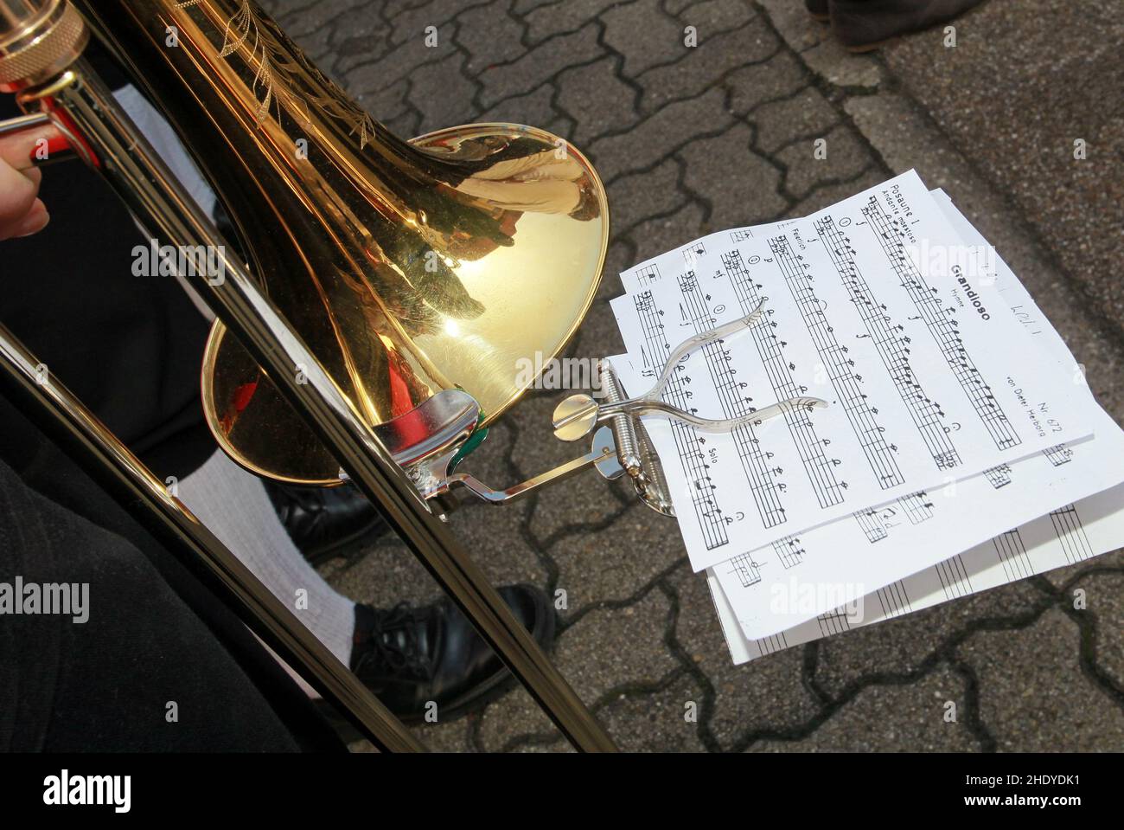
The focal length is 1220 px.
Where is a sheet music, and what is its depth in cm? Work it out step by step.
Pixel: (846, 359)
Edges: (629, 389), (1068, 372)
Size in the image = sqrt((1068 - 629)**2 + (389 - 372)**2) = 439 px
Physical size ~ 22.0 cm
Depth = focal length * physical size / size in the image = 1220 * 22.0 / 439 = 61.1 cm
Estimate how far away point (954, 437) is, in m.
0.58
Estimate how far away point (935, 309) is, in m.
0.61
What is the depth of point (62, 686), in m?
0.56
